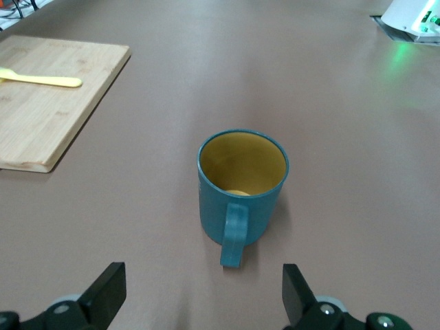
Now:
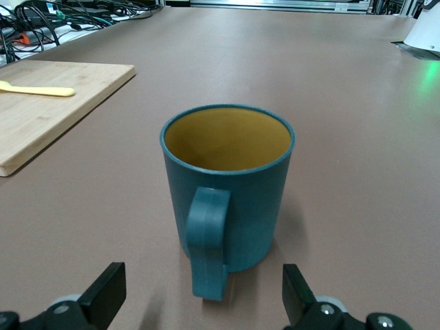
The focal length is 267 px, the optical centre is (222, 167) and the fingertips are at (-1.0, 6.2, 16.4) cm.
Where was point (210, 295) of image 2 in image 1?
[232, 265]
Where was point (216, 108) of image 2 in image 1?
[231, 132]
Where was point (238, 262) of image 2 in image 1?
[247, 241]
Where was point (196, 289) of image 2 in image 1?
[222, 262]
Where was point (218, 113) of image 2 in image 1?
[232, 135]
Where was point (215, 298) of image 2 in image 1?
[235, 266]
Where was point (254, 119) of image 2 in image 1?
[257, 141]
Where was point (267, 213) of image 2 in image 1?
[268, 211]
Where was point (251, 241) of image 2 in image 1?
[257, 229]
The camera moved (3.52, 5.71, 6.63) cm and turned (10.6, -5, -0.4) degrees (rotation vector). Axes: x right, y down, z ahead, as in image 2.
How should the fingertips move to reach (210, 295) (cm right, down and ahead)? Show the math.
Same point in image 1: (232, 265)
Lens distortion: small
Corrected for the turn = (232, 265) rotated by (-10.6, 5, 0.4) degrees = (257, 327)
Parallax in x = 257 − 210 = 47 px
Pixels from centre = 257 − 222 = 35 px
Depth = (focal length × move right − pixels from centre × move ahead) ÷ parallax = (267 × 3.52 − 35 × 6.63) ÷ 47 = (939.84 − 232.05) ÷ 47 = 707.79 ÷ 47 = 15.1 cm
Right of the camera = (x − centre x) × depth ÷ focal length = (210 − 222) × 15.1 ÷ 267 = -0.7 cm
Down from the camera = (y − centre y) × depth ÷ focal length = (295 − 167) × 15.1 ÷ 267 = 7.2 cm
Offset = (right, down, depth) − fingertips = (-0.7, 7.2, 15.1) − (-1.0, 6.2, 16.4) = (0.3, 1.0, -1.3) cm
Would the fingertips close on that exact spot? yes
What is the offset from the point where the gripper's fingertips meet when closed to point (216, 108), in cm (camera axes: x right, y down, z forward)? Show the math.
Same point in image 1: (231, 132)
Lens distortion: small
Corrected for the turn = (231, 132) rotated by (-10.6, 5, 0.4) degrees = (254, 182)
Parallax in y = 182 − 108 = 74 px
Pixels from centre = 182 − 167 = 15 px
Depth = (focal length × move down − pixels from centre × move ahead) ÷ parallax = (267 × 5.71 − 15 × 6.63) ÷ 74 = (1524.57 − 99.45) ÷ 74 = 1425.12 ÷ 74 = 19.3 cm
Right of the camera = (x − centre x) × depth ÷ focal length = (216 − 222) × 19.3 ÷ 267 = -0.4 cm
Down from the camera = (y − centre y) × depth ÷ focal length = (108 − 167) × 19.3 ÷ 267 = -4.3 cm
Offset = (right, down, depth) − fingertips = (-0.4, -4.3, 19.3) − (-1.0, 6.2, 16.4) = (0.6, -10.5, 2.9) cm
Would the fingertips close on that exact spot? no
